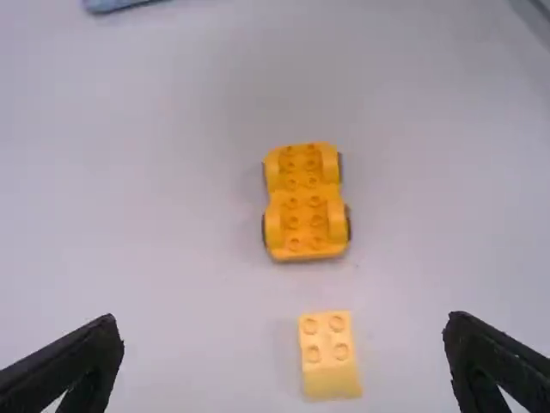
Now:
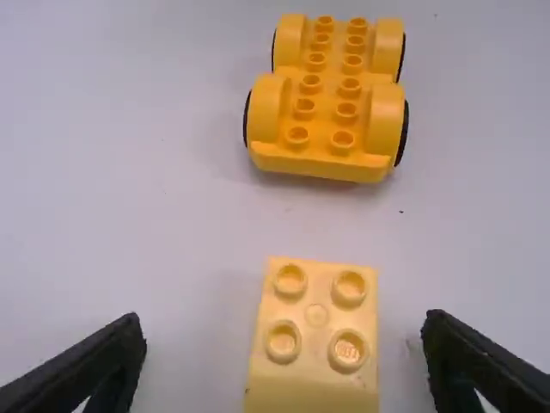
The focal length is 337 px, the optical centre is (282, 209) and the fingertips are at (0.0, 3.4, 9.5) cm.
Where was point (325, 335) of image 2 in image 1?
[330, 346]
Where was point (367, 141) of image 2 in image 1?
[330, 237]
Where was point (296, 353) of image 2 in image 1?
[320, 357]
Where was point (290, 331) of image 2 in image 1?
[315, 348]
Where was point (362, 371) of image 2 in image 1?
[348, 358]
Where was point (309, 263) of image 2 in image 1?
[316, 315]
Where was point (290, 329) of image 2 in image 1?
[314, 347]
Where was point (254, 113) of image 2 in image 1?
[269, 232]
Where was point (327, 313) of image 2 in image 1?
[329, 337]
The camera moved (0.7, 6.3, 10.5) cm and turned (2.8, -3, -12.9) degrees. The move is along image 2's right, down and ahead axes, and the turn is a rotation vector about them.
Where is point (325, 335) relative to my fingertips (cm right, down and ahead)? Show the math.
Match in image 1: (330, 346)
Lens distortion: small
Corrected for the turn = (330, 346) rotated by (-2.8, 3, 12.9) degrees = (315, 376)
Parallax in y = 376 - 335 = 41 px
Pixels from centre = 376 - 209 = 167 px
Depth = (focal length × move down - pixels from centre × move ahead) / parallax = (337 × 6.3 - 167 × 10.5) / 41 = (2123.1 - 1753.5) / 41 = 369.6 / 41 = 9.0 cm
Right of the camera = (x - centre x) × depth / focal length = (325 - 282) × 9.0 / 337 = 1.1 cm
Down from the camera = (y - centre y) × depth / focal length = (335 - 209) × 9.0 / 337 = 3.4 cm
Offset = (right, down, depth) - fingertips = (1.1, 3.4, 9.0) - (0.0, 3.4, 9.5) = (1.1, 0.0, -0.5) cm
If I closed now, would that point be between the fingertips? yes
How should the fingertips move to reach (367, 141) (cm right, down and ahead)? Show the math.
Match in image 1: (330, 237)
Lens distortion: small
Corrected for the turn = (330, 237) rotated by (-2.8, 3, 12.9) degrees = (339, 266)
Parallax in y = 266 - 141 = 125 px
Pixels from centre = 266 - 209 = 57 px
Depth = (focal length × move down - pixels from centre × move ahead) / parallax = (337 × 6.3 - 57 × 10.5) / 125 = (2123.1 - 598.5) / 125 = 1524.6 / 125 = 12.2 cm
Right of the camera = (x - centre x) × depth / focal length = (367 - 282) × 12.2 / 337 = 3.1 cm
Down from the camera = (y - centre y) × depth / focal length = (141 - 209) × 12.2 / 337 = -2.5 cm
Offset = (right, down, depth) - fingertips = (3.1, -2.5, 12.2) - (0.0, 3.4, 9.5) = (3.1, -5.9, 2.7) cm
If I closed now, would that point be between the fingertips? no
